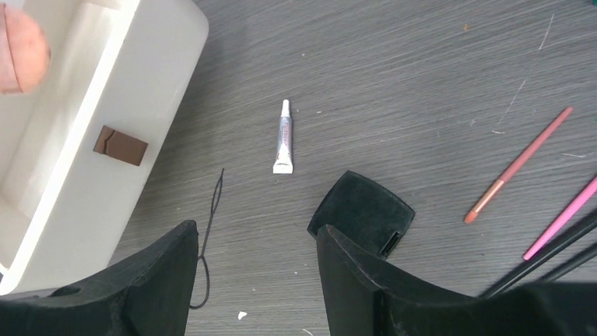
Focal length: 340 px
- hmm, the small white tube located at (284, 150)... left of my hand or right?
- right
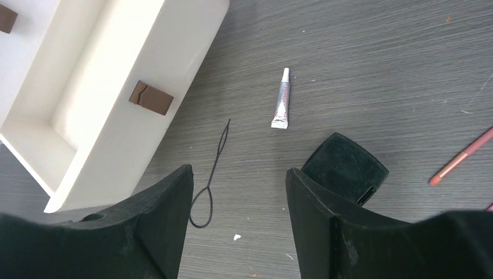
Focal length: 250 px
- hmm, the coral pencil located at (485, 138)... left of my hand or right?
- right
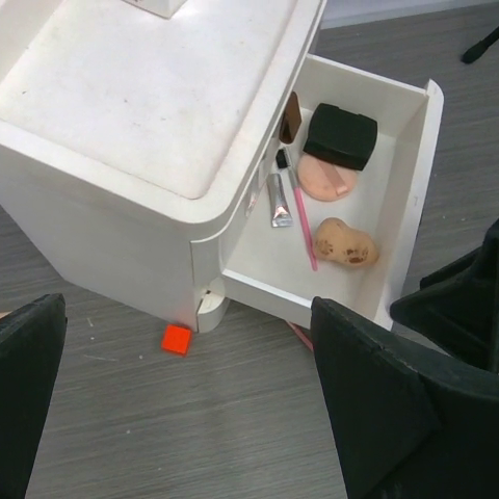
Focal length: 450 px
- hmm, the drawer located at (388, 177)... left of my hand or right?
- right
